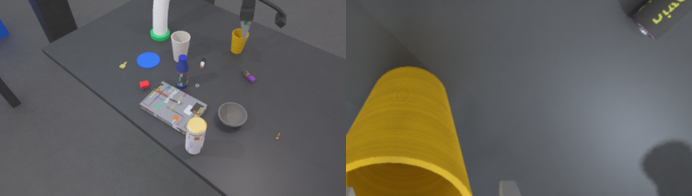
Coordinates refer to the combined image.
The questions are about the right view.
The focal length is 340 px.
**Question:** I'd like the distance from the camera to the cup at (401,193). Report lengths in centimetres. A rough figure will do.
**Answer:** Close to 18 cm.

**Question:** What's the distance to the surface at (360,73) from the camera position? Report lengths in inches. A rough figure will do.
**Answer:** 7 in or so.

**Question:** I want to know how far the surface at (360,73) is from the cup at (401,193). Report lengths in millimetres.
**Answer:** My estimate is 73 mm.

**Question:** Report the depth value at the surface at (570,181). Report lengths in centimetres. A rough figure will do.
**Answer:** Close to 27 cm.

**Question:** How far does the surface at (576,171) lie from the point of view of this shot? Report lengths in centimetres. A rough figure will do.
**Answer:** About 27 cm.

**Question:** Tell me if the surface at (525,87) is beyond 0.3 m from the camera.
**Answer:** nope

